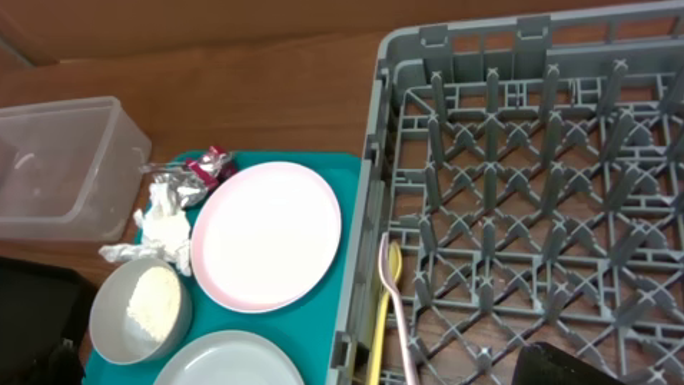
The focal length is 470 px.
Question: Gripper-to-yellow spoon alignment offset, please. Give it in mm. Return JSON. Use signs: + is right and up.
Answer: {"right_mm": 65, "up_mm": -246}

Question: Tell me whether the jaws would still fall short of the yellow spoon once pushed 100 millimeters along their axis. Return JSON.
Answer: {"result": true}

